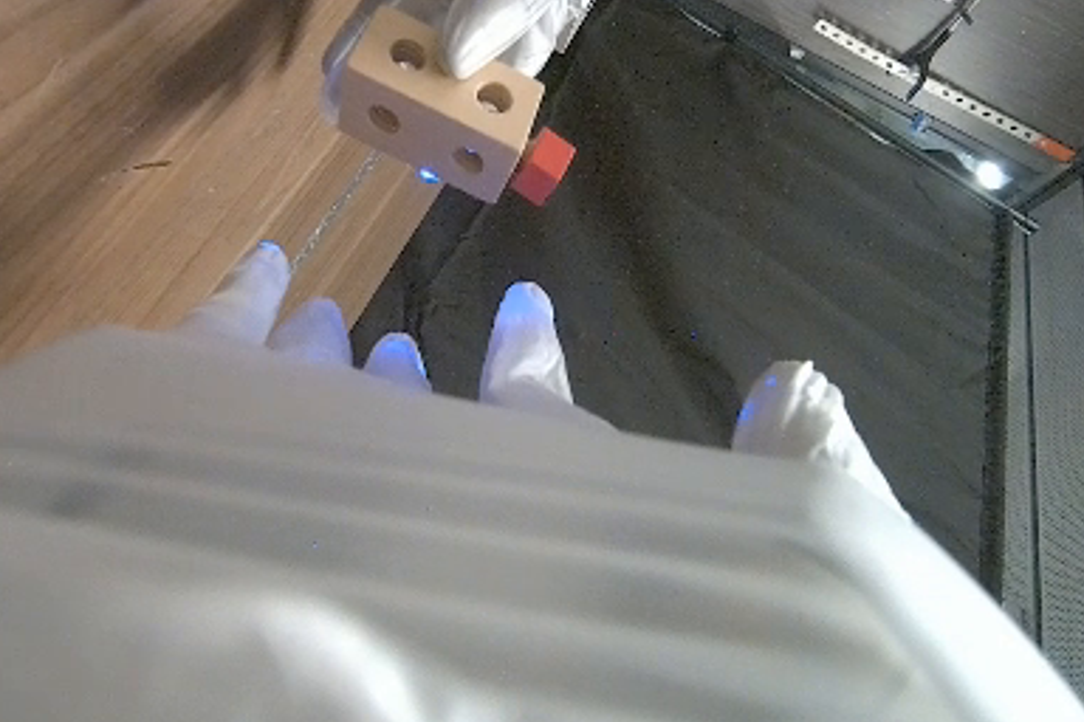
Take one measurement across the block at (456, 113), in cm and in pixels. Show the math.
Physical span ≈ 6.3 cm
Edge pixels: (346, 59), (523, 147)
Apparent span = √((523 − 346)² + (147 − 59)²) = 198 px
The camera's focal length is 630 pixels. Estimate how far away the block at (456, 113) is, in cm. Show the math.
Depth = focal length × physical span ÷ apparent span = 630 × 6.3 ÷ 198 = 20.0 cm
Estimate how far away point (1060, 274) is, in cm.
180.5
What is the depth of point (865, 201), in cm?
100.5
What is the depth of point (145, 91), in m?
0.23
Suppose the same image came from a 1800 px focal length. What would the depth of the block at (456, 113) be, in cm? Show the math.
Depth = focal length × physical span ÷ apparent span = 1800 × 6.3 ÷ 198 = 57.3 cm
